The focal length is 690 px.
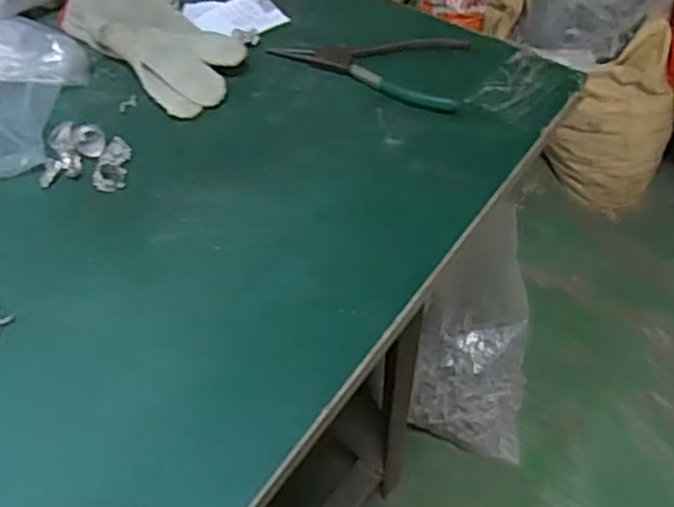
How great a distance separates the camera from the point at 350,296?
0.451 metres

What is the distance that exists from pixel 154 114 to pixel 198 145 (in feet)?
0.163

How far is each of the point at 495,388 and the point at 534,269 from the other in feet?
1.363

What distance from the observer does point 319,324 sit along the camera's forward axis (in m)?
0.440

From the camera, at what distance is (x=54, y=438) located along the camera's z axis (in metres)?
0.402

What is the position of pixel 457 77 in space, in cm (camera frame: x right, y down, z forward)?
(9.9, -14.4, 56.6)

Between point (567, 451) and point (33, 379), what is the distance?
0.933 meters

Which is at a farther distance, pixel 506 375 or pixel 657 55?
pixel 657 55

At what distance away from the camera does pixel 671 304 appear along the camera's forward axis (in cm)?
136.6

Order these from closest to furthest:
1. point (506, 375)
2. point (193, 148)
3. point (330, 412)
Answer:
1. point (330, 412)
2. point (193, 148)
3. point (506, 375)

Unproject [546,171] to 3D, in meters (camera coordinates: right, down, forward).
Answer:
(0.433, -0.168, 1.427)

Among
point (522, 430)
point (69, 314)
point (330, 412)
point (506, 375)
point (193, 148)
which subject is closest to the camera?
point (330, 412)

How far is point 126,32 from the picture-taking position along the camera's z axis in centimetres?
57.8

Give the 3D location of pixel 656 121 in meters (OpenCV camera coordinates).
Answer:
(0.606, -0.249, 1.312)

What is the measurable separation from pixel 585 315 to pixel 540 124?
2.835 ft

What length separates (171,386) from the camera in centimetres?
42.2

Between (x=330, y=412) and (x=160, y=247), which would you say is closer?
(x=330, y=412)

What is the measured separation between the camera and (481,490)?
1078mm

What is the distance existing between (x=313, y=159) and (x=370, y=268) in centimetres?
11.4

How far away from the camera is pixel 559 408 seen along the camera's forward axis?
47.74 inches

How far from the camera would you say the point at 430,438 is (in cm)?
111.3

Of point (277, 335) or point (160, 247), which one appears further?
point (160, 247)
